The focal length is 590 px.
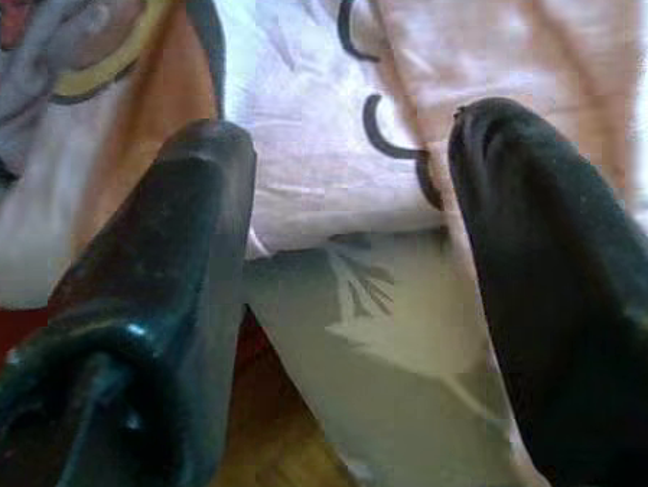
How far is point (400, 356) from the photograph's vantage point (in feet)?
0.56

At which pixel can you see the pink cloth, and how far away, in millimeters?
(321, 23), 180 millimeters

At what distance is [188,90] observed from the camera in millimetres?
187

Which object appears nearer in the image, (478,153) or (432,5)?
(478,153)

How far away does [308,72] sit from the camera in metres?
0.18

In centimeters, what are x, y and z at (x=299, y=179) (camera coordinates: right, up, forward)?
(-0.8, 1.9, 17.6)

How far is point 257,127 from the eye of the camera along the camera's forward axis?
0.18 meters

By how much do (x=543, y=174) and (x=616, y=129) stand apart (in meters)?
0.11

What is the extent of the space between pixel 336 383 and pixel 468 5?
12.2 cm

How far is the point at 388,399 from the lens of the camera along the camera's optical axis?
0.563 feet

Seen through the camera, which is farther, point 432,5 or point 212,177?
point 432,5

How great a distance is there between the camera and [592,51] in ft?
0.54

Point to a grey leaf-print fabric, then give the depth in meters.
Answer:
(393, 325), 0.170 meters

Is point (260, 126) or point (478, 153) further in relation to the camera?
point (260, 126)

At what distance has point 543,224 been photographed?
0.07 metres

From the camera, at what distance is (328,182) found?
0.17 meters

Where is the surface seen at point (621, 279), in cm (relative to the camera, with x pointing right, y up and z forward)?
(3.0, -0.4, 5.8)

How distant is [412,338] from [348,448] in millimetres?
40
